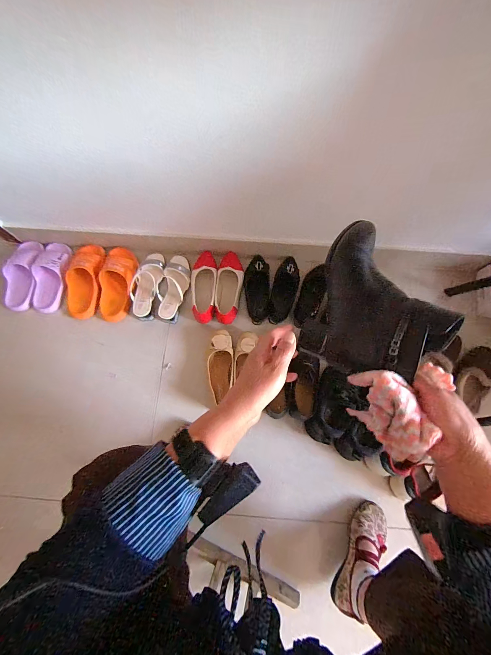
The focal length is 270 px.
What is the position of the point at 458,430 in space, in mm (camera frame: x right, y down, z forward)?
(225, 108, 288)

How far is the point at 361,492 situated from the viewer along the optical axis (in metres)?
0.720

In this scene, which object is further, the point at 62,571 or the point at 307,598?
the point at 307,598

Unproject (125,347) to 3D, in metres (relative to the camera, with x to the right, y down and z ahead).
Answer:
(-0.373, 0.061, 0.852)

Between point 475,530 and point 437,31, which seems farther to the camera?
point 437,31

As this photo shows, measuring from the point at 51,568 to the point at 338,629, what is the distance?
0.735 m

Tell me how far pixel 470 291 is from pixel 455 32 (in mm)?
698

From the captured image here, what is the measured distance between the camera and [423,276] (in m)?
0.931

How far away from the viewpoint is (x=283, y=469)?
0.772 metres

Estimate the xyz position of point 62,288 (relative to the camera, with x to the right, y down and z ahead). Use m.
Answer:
(-0.589, -0.126, 0.879)

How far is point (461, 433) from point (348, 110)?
1.135m

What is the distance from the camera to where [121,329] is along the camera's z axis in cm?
86.0

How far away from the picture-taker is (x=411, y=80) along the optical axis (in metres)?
0.842

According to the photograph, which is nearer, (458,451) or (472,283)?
(458,451)

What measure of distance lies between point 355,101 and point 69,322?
1.226 m

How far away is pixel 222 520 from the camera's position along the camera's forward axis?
70.0cm

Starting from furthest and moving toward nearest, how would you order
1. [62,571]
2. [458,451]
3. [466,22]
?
[466,22], [458,451], [62,571]

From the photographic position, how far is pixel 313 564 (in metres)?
0.779

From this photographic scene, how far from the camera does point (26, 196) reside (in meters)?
0.875

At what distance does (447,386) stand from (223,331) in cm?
60.6

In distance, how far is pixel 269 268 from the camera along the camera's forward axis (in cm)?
89.1

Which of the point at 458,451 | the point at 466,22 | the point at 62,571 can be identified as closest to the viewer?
the point at 62,571

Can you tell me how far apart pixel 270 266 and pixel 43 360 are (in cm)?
78.4
